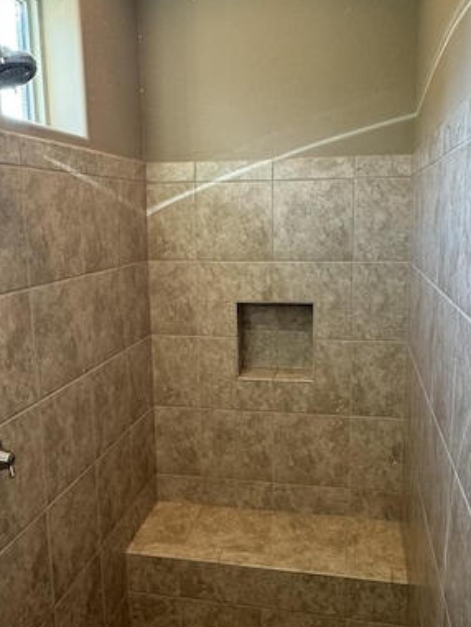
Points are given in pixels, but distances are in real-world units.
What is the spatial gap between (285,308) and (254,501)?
816 millimetres

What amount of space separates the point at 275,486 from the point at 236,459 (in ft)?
0.64

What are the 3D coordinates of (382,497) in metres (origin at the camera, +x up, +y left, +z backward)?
(-0.74, -0.59, -2.24)

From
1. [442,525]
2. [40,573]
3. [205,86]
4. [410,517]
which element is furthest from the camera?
[205,86]

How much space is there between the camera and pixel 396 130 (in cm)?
207

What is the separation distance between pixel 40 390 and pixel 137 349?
28.0 inches

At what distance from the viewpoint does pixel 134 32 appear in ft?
7.03

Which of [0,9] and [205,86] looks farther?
[205,86]

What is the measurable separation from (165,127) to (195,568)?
1668 mm

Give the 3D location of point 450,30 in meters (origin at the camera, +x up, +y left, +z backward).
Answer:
(0.66, -0.50, -1.29)

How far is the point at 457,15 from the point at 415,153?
2.54ft

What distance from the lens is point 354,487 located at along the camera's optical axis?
2254 mm

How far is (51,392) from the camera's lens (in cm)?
152

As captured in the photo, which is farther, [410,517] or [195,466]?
[195,466]

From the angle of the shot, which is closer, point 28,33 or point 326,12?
point 28,33

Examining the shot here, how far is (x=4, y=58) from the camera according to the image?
114 centimetres

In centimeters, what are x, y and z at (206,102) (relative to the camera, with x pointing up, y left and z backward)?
(82, 11, -216)

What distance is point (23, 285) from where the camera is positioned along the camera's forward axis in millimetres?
1390

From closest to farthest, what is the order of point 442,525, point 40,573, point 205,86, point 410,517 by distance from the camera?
1. point 442,525
2. point 40,573
3. point 410,517
4. point 205,86

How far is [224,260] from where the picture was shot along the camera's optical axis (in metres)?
2.21

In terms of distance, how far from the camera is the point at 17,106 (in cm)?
157

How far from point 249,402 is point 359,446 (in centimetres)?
47

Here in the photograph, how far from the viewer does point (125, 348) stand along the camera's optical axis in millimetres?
2042
